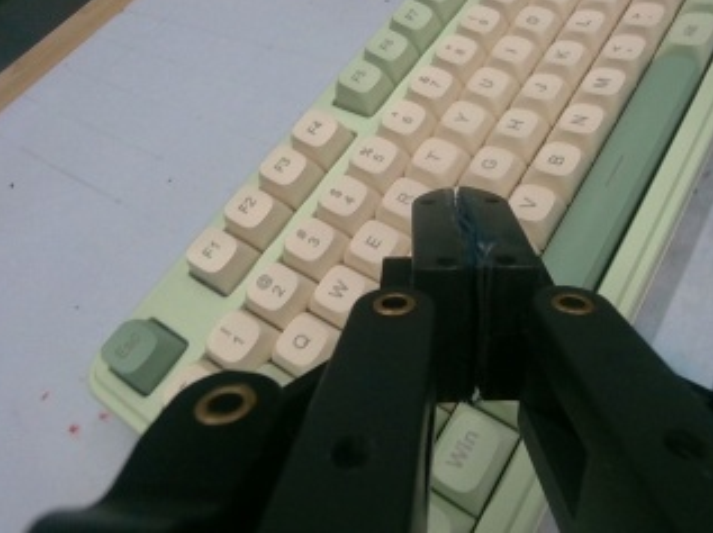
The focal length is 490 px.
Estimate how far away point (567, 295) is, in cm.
8.1
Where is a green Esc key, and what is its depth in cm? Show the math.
Location: (142, 347)
Edges: (117, 331), (168, 372)
Apparent size = √((168 - 117)² + (372 - 331)²) = 65 px
Physical size ≈ 2.0 cm
Depth = focal length · physical size / apparent size = 490 · 2.0 / 65 = 15.1 cm
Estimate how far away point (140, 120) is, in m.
0.273
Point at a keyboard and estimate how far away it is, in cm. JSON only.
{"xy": [547, 100], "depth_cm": 17.1}
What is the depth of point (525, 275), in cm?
8.5
